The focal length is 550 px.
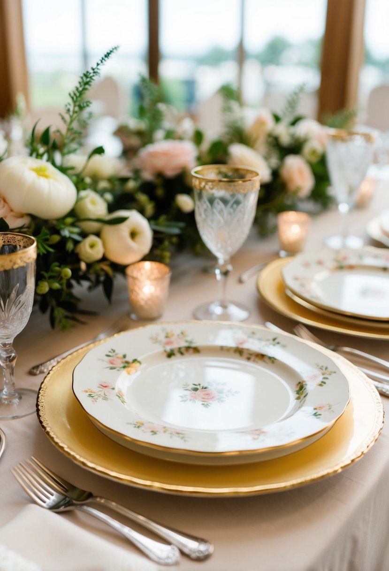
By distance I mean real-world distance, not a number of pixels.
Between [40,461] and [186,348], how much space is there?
10.4 inches

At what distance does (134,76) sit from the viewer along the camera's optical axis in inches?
209

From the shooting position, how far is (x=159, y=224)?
3.52ft

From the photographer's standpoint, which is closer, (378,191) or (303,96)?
(378,191)

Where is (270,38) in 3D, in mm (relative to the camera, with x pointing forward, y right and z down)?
(4488, 621, -2001)

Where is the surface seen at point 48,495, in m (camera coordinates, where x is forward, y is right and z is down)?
(0.53, -0.14, 0.20)

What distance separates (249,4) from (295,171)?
360 cm

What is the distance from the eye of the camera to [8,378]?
0.69m

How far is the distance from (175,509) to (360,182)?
97cm

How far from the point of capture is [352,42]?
3.96 m

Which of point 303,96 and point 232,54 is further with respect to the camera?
point 232,54

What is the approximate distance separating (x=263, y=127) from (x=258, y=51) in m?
3.48

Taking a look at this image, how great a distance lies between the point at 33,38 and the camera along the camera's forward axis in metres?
5.17

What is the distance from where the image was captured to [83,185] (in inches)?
37.4

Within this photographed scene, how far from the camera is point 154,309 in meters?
0.93

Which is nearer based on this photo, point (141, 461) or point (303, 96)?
point (141, 461)

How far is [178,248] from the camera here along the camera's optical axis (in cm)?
127

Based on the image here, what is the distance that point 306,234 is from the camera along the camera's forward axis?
127 cm

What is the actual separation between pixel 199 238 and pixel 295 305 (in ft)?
1.20

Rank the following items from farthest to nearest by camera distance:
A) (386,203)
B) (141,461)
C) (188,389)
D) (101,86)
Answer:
(101,86) → (386,203) → (188,389) → (141,461)

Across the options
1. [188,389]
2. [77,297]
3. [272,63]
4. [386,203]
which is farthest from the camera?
[272,63]

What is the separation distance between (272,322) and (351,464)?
408 mm

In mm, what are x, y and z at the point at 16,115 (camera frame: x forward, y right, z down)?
(1837, -591, -563)
